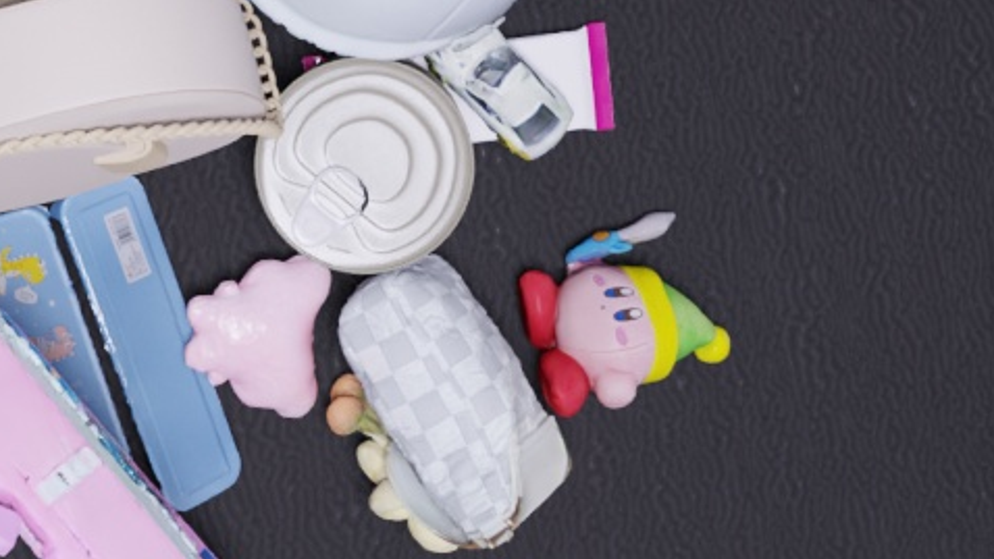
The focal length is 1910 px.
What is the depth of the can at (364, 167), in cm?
114.2
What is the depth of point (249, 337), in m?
1.14
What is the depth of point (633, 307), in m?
1.16
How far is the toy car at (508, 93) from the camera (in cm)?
118.0
